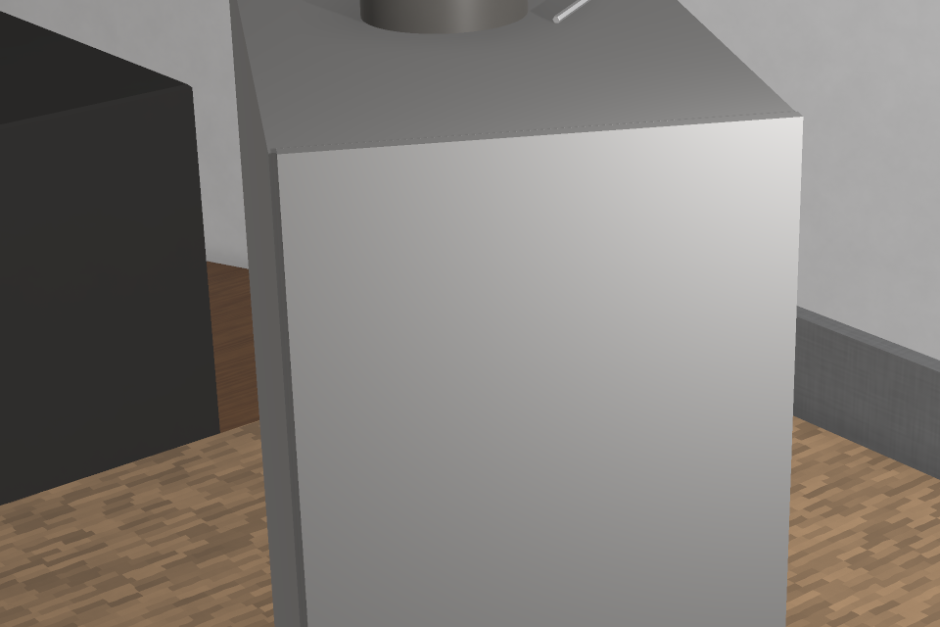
(1) distance camera the spot at pixel (506,82)
[inches] Format: JSON
Solution: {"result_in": 38.4}
(2) Let me check the distance from the spot at pixel (783,547) to the spot at pixel (506,82). [inches] Format: JSON
Solution: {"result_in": 10.2}
(3) the depth at the spot at pixel (651,44) (inches)? Format: JSON
Solution: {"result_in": 40.6}
